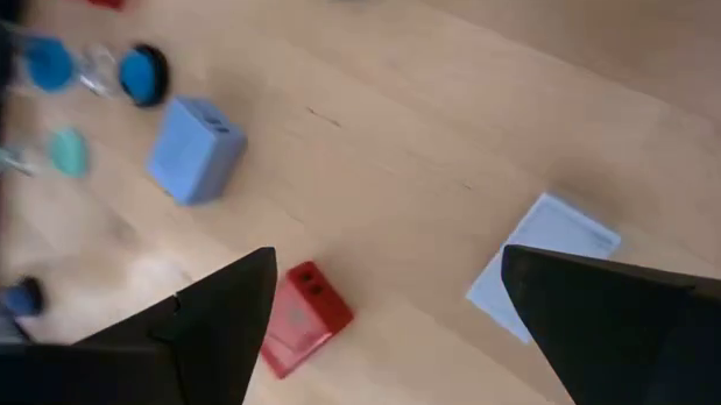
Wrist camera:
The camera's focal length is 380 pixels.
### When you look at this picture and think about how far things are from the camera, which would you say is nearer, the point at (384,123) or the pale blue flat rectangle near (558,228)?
The pale blue flat rectangle near (558,228) is closer.

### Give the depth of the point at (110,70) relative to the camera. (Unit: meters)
About 0.295 m from the camera.

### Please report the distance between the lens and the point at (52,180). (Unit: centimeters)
Approximately 35.8 cm.

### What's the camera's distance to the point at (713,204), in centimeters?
Approximately 14.6 cm.

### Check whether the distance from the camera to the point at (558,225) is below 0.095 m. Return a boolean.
false

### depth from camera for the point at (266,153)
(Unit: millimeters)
Somewhere near 238 mm.

